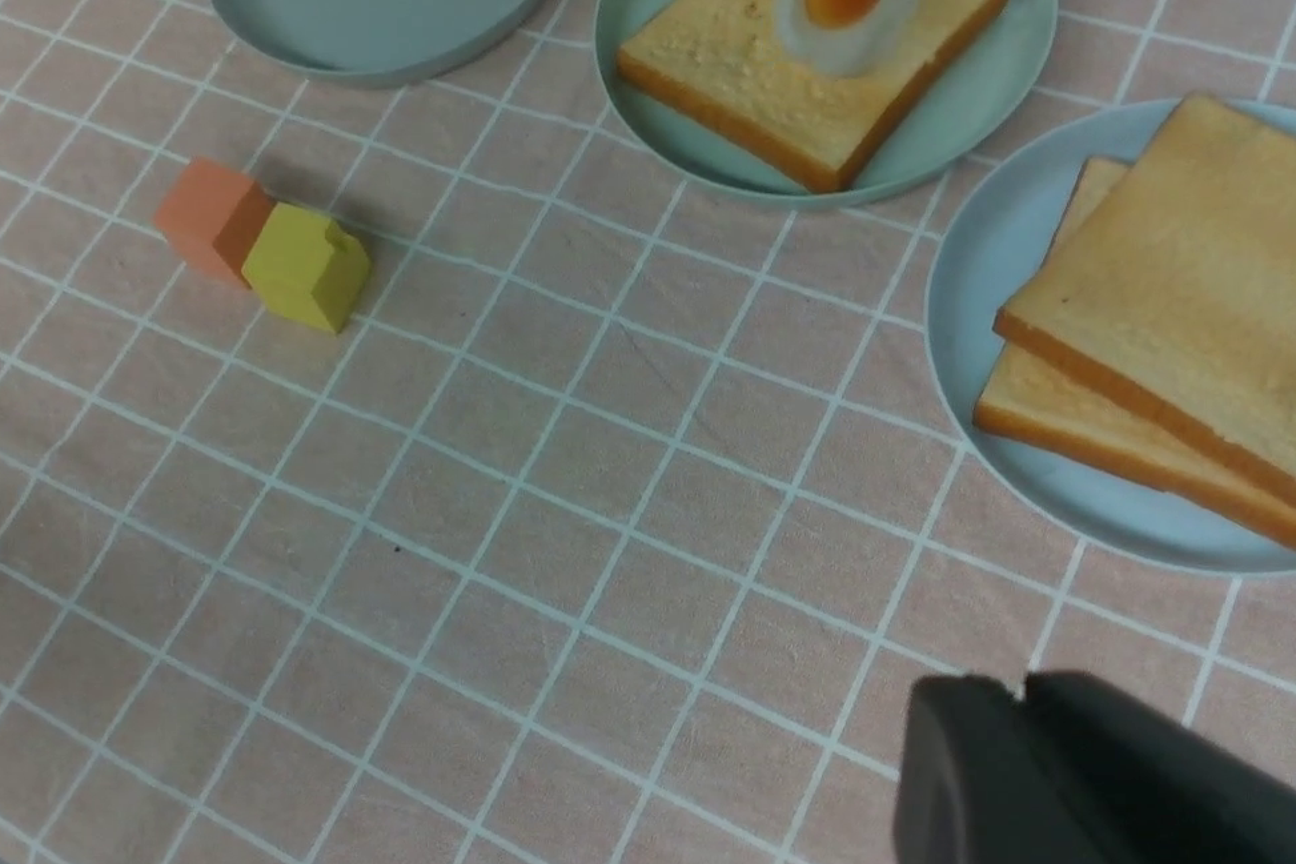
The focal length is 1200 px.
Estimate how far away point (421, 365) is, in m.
0.499
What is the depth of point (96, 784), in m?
0.454
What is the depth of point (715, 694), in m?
0.422
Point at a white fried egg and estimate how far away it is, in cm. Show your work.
Position in the image: (861, 24)
Edge pixels: (777, 25), (906, 25)
Apparent span = 906 - 777 = 129 px
Real span ≈ 4.9 cm
Depth = focal length · real span / apparent span = 1200 · 4.9 / 129 = 45.6 cm
